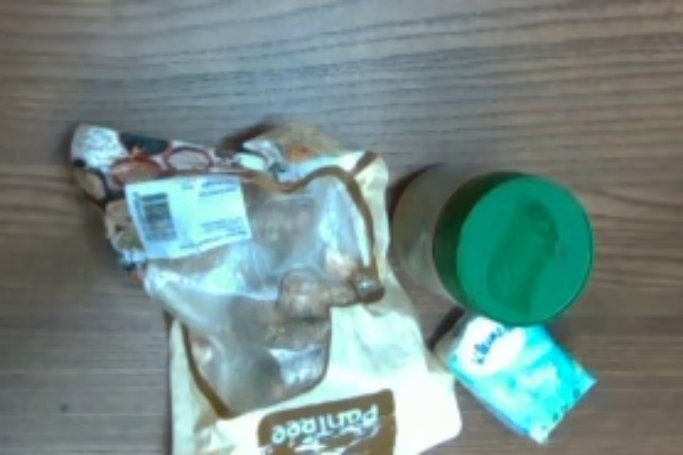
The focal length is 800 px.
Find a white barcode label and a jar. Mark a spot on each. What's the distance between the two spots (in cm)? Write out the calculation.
White barcode label: at (190, 215), depth ≈ 34.7 cm
Jar: at (492, 229), depth ≈ 33.9 cm
Difference in the image plane ≈ 12.9 cm
Depth difference = 34.7 - 33.9 = 0.8 cm
Total distance = √(difference in the image plane² + depth difference²) = √(12.9² + 0.8²) = 12.9 cm
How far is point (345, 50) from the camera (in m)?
0.401
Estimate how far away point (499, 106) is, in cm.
42.4
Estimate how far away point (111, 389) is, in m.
0.388
